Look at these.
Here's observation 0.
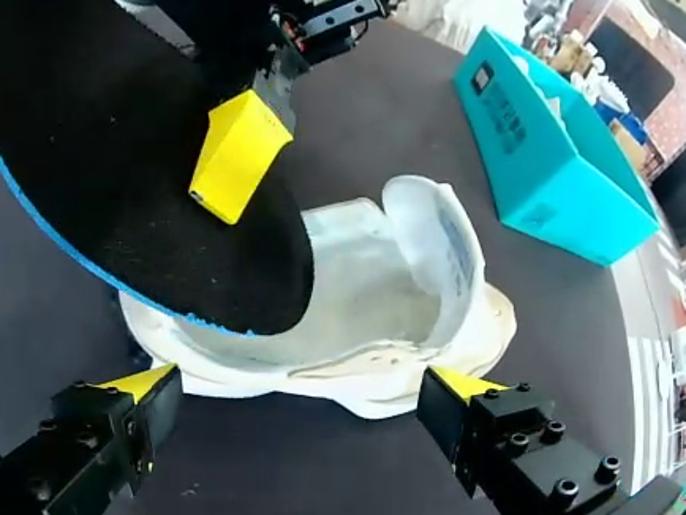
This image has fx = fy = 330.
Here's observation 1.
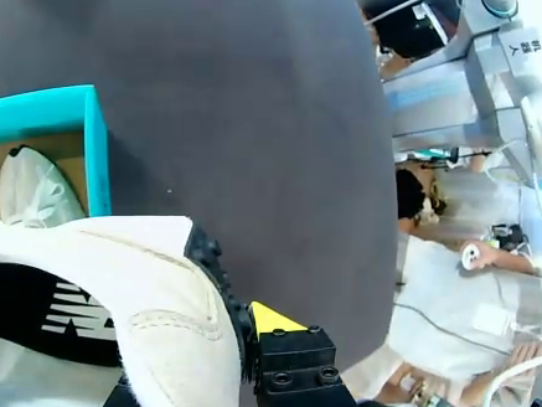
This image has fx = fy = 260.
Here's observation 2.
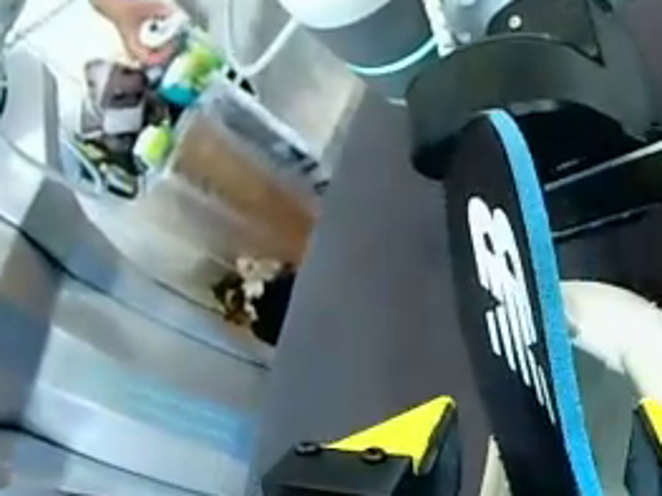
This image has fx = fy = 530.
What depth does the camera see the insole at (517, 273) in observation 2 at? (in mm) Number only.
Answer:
124
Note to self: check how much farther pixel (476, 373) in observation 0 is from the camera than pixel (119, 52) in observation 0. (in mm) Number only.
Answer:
153
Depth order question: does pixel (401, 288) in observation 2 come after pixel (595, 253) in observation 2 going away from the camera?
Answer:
Yes
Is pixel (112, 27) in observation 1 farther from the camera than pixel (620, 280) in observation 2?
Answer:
Yes
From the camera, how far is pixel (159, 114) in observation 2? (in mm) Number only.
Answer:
2127
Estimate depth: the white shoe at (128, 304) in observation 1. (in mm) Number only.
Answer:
62
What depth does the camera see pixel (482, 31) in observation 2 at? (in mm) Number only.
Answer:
224
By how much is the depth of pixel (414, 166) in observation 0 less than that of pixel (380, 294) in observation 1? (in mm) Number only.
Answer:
238
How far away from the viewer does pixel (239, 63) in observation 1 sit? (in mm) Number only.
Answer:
406
